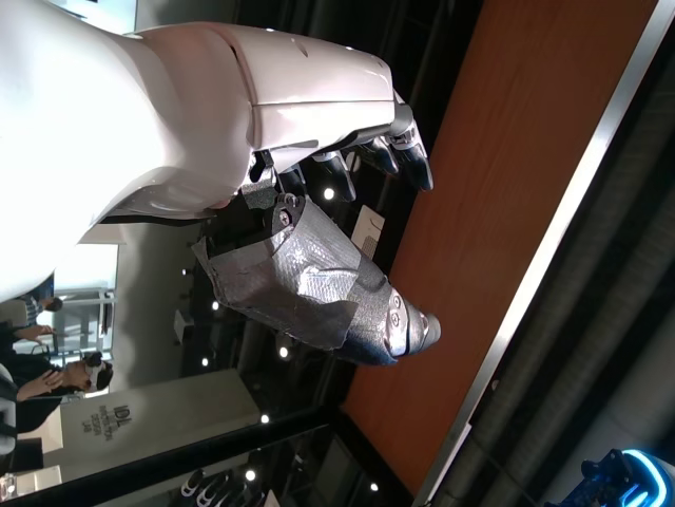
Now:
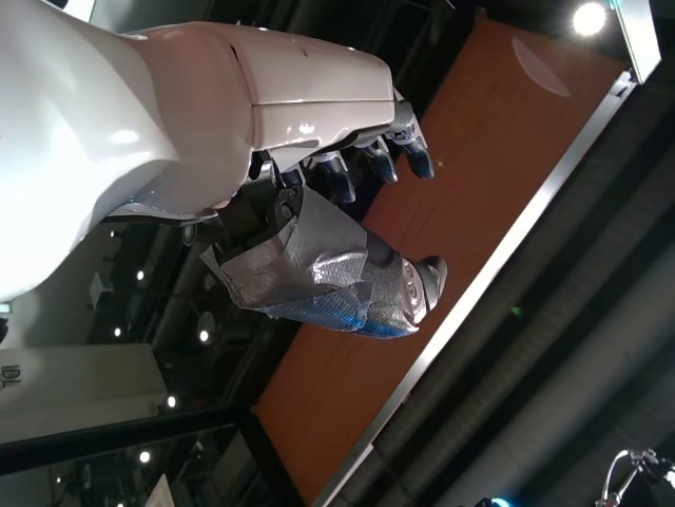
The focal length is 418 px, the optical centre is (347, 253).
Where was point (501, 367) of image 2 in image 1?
[592, 335]
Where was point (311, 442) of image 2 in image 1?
[405, 431]
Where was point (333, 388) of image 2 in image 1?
[418, 373]
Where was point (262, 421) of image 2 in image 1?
[353, 419]
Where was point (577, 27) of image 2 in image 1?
out of view
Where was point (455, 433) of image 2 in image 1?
[554, 412]
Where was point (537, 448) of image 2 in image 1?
[652, 416]
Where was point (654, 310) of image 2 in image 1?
out of view
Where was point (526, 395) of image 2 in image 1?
[627, 361]
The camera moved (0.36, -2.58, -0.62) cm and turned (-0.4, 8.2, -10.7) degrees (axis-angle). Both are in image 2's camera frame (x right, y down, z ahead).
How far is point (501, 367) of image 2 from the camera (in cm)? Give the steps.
Same point in image 1: (592, 335)
Lens distortion: small
With the camera's turn undone = (592, 335) rotated by (0.4, -8.2, 10.7) degrees = (500, 362)
Disparity in y = 362 - 367 = -5 px, too small to triangulate
Estimated depth ~ 276.0 cm
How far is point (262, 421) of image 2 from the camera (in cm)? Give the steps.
Same point in image 1: (353, 419)
Lens distortion: small
With the camera's turn undone = (353, 419) rotated by (0.4, -8.2, 10.7) degrees = (262, 410)
Disparity in y = 410 - 421 = -11 px
Pixels from centre = 410 - 253 = 157 px
Depth = (focal length * move down - pixels from centre * move ahead) / disparity = (418 * (-2.58) - 157 * (-0.62)) / (-11) = (-1078.44 - (-97.34)) / (-11) = -981.1 / (-11) = 89.2 cm
